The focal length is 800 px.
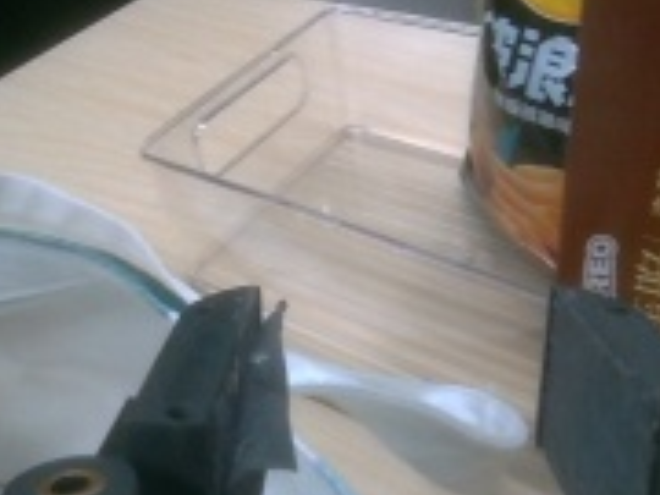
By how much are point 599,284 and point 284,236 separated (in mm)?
205

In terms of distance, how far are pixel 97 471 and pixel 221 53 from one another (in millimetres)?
542

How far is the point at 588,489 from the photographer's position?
0.087 meters

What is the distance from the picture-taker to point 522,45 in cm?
28.1

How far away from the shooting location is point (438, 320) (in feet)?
1.171

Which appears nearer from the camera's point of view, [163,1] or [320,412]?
[320,412]

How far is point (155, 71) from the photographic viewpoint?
0.578 meters

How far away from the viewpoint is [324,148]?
47.3 cm

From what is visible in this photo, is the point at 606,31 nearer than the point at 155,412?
No

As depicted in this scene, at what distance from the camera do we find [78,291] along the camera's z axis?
8.90 inches

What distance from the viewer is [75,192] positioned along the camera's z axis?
0.476m

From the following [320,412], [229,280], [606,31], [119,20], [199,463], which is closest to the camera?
[199,463]

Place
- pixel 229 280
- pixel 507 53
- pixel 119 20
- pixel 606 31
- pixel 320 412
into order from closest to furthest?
pixel 606 31 < pixel 507 53 < pixel 320 412 < pixel 229 280 < pixel 119 20

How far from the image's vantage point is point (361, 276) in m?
0.384

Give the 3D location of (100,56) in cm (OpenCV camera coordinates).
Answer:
(-17.2, -14.2, 60.6)

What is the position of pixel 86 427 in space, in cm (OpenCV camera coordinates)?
(-10.1, 7.4, 32.5)

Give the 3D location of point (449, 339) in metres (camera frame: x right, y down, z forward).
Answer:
(0.052, 0.041, 0.347)

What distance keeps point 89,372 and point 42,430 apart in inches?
1.23

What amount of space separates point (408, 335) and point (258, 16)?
36.0cm

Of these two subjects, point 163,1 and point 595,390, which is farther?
point 163,1

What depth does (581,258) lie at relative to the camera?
0.239 m

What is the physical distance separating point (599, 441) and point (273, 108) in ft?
1.455

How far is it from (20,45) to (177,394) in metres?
1.531
